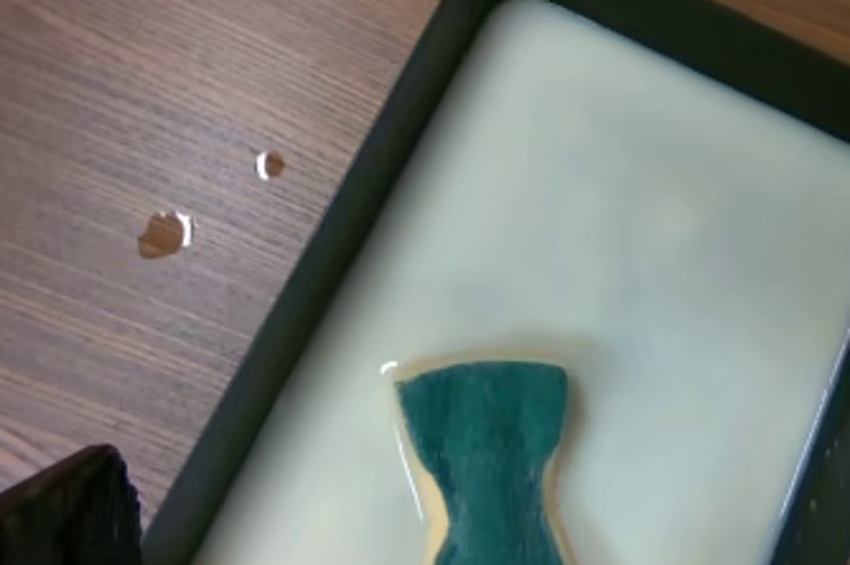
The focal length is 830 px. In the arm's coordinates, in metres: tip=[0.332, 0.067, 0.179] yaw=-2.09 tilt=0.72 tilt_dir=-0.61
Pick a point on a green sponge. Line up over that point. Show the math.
Green sponge: pixel (484, 408)
Spot straight below the gripper: (503, 448)
Gap right in the image ~ -0.006 m
Gap up in the image ~ 0.011 m
Image right, in the arm's axes = (cos(yaw), sin(yaw)) = (cos(-2.09), sin(-2.09)) = (-0.496, -0.868)
Image up, in the arm's axes = (-sin(yaw), cos(yaw)) = (0.868, -0.496)
Move = gap right * image right + gap up * image up = -0.006 * (-0.496, -0.868) + 0.011 * (0.868, -0.496) = (0.013, 0.000) m
Goal = tip + move = (0.332, 0.067) + (0.013, 0.000) = (0.345, 0.067) m
Distance to move = sqrt(0.013**2 + 0.000**2) = 0.013 m
Already lined up (within 0.02 m)? 0.013 < 0.02, so yes
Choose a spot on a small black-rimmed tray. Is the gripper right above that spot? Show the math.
Small black-rimmed tray: pixel (614, 204)
Spot straight below the gripper: (503, 448)
Gap right in the image ~ 0.039 m
Gap up in the image ~ 0.085 m
Image right, in the arm's axes = (cos(yaw), sin(yaw)) = (cos(-2.09), sin(-2.09)) = (-0.496, -0.868)
Image up, in the arm's axes = (-sin(yaw), cos(yaw)) = (0.868, -0.496)
Move = gap right * image right + gap up * image up = 0.039 * (-0.496, -0.868) + 0.085 * (0.868, -0.496) = (0.054, -0.076) m
Goal = tip + move = (0.332, 0.067) + (0.054, -0.076) = (0.386, -0.009) m
Distance to move = sqrt(0.054**2 + (-0.076)**2) = 0.093 m
Lined up (within 0.02 m)? 0.093 >= 0.02, so no
